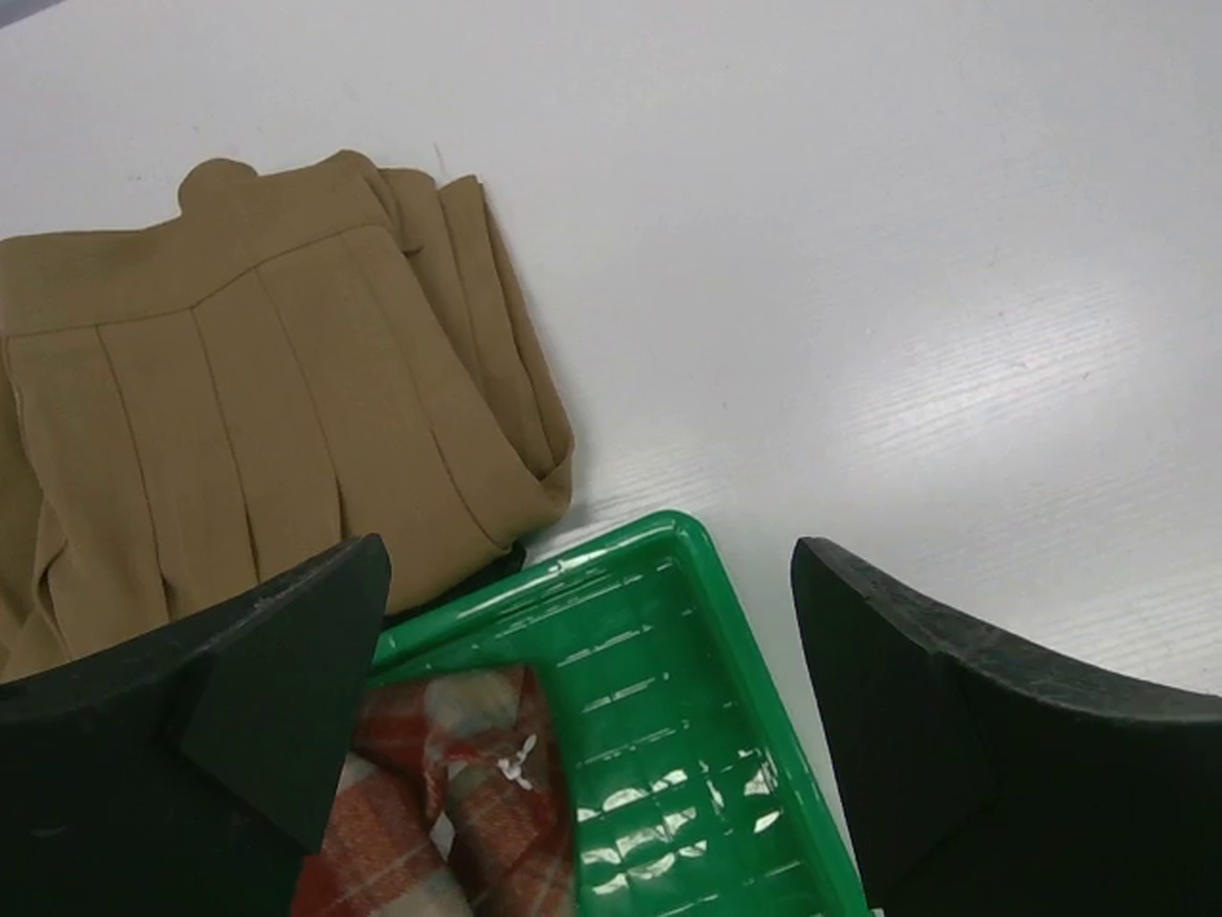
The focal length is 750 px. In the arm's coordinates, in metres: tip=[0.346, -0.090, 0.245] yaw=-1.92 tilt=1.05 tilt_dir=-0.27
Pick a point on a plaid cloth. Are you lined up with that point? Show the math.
Plaid cloth: pixel (447, 822)
Spot straight below the gripper: (670, 570)
Error right in the image ≈ -0.101 m
Error up in the image ≈ -0.114 m
Image right, in the arm's axes = (cos(yaw), sin(yaw)) = (cos(-1.92), sin(-1.92)) = (-0.342, -0.940)
Image up, in the arm's axes = (-sin(yaw), cos(yaw)) = (0.940, -0.342)
Move = error right × image right + error up × image up = -0.101 × (-0.342, -0.940) + (-0.114) × (0.940, -0.342) = (-0.073, 0.134) m
Goal = tip + move = (0.346, -0.090) + (-0.073, 0.134) = (0.273, 0.044) m
Distance to move = √((-0.073)² + 0.134²) = 0.153 m
Lined up (within 0.02 m)? 0.153 ≥ 0.02, so no
